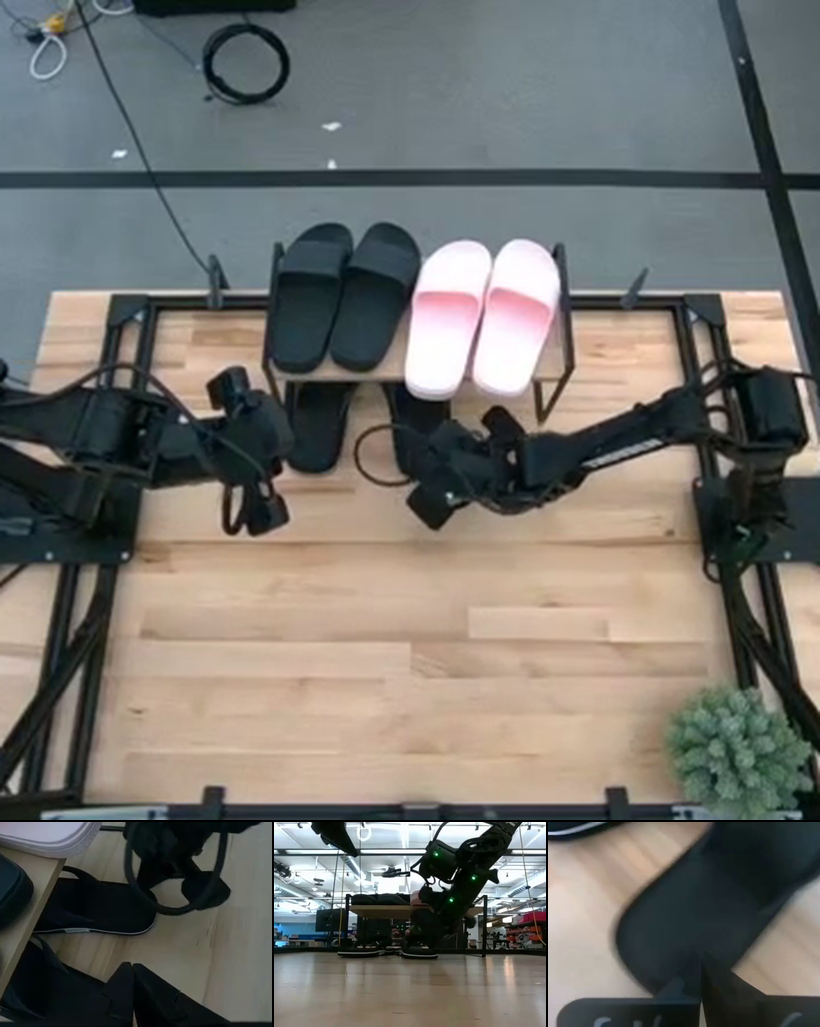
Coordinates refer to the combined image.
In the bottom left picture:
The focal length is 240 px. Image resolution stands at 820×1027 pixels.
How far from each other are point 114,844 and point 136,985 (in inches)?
16.09

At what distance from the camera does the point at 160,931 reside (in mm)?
364

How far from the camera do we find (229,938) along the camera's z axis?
0.347m

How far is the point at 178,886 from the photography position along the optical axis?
1.301 feet

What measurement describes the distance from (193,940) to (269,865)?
17.5 cm

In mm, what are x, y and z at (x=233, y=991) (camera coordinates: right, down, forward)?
(126, 86, 314)

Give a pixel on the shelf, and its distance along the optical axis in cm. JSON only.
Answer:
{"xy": [48, 875], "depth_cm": 25.9}

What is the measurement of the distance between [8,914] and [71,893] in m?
0.188

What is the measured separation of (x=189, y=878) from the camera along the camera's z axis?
28.8cm

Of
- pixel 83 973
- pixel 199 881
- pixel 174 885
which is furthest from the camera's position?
pixel 174 885

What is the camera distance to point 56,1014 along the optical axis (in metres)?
0.318

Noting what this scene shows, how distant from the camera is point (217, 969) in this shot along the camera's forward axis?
0.329 metres

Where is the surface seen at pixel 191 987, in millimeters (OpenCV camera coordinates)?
(74, 85, 322)

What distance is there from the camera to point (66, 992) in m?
0.324

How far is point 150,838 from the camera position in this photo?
0.256m

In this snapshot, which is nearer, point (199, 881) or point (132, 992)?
point (132, 992)

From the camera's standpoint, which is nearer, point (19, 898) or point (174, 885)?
point (19, 898)
